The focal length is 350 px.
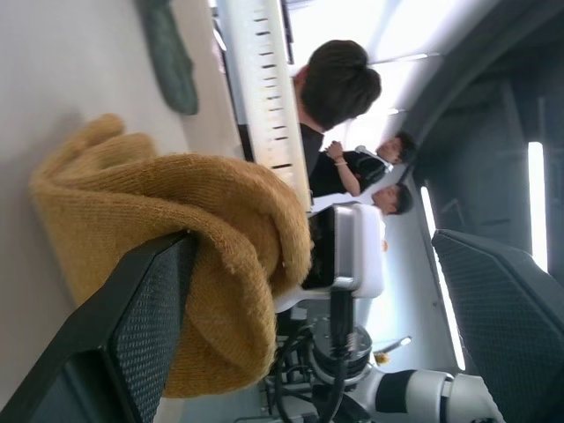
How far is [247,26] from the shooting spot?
11.69 inches

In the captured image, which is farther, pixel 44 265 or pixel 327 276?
pixel 327 276

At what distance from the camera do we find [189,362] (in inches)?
4.35

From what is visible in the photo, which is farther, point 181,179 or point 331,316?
point 331,316

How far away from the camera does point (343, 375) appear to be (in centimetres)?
16.5

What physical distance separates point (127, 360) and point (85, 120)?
136 mm

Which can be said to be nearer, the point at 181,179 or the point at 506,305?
the point at 506,305

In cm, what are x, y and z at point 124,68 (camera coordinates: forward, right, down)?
(21.1, -9.7, -8.9)

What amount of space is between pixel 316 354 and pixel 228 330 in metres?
0.23

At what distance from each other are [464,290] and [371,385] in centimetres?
33.8

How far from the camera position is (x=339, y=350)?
166 millimetres

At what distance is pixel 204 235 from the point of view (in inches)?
3.69

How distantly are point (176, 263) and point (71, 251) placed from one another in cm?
4.7

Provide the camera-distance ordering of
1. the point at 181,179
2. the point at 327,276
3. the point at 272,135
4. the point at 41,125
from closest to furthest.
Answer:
the point at 181,179
the point at 41,125
the point at 327,276
the point at 272,135

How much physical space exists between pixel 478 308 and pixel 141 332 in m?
0.07

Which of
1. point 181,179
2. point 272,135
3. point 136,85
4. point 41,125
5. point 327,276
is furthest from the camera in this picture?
point 272,135

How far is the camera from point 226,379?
0.362 feet

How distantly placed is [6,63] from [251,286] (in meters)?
0.12

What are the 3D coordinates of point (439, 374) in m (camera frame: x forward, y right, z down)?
(0.357, 0.162, 0.169)

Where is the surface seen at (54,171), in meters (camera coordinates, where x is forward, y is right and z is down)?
(0.117, -0.078, -0.014)

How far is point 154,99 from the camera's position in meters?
0.25

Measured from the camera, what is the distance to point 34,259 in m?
0.11

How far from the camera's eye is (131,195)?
10.0 cm
